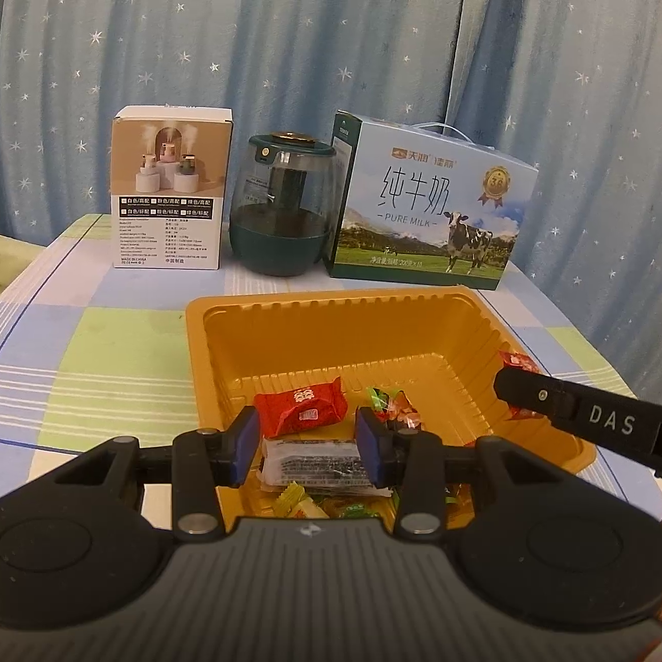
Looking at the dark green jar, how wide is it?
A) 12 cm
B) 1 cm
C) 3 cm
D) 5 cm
A)
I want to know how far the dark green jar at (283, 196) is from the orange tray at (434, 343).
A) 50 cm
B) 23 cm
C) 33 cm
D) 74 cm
B)
